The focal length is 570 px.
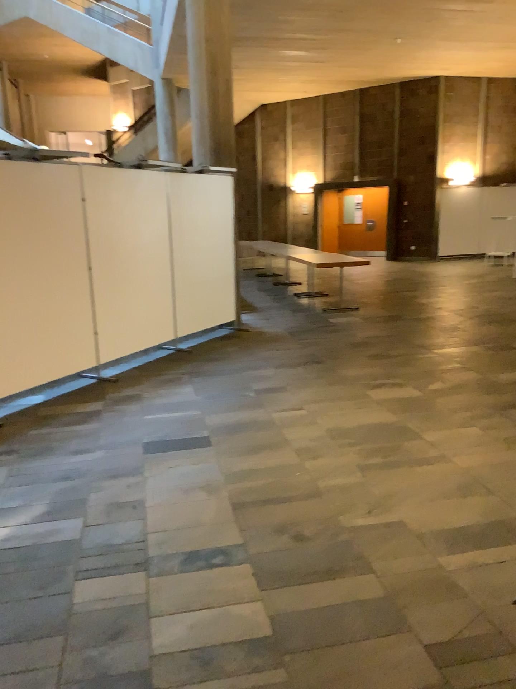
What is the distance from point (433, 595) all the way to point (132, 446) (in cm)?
218

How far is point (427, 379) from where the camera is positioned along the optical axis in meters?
4.86

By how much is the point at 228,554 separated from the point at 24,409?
2657mm

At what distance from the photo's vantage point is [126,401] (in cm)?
470

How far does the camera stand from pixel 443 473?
338cm

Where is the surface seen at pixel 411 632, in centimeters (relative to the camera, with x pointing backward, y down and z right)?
(-212, 109, 57)

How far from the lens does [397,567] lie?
99.1 inches

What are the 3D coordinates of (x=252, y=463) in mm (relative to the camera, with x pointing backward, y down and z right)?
(-3568, 782, -26)

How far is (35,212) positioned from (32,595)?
3.08m

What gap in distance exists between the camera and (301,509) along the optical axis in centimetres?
304

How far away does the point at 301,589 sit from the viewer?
2377 mm

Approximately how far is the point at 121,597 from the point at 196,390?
8.50 feet

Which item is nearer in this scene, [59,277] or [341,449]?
[341,449]

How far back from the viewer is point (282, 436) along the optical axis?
3975 mm

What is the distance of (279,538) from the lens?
2768 millimetres

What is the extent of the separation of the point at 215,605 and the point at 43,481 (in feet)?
5.11

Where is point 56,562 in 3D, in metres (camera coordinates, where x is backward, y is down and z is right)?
(-2.60, 1.02, -0.91)

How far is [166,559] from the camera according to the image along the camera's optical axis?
8.53 feet

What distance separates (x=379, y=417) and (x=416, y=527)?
4.71 feet
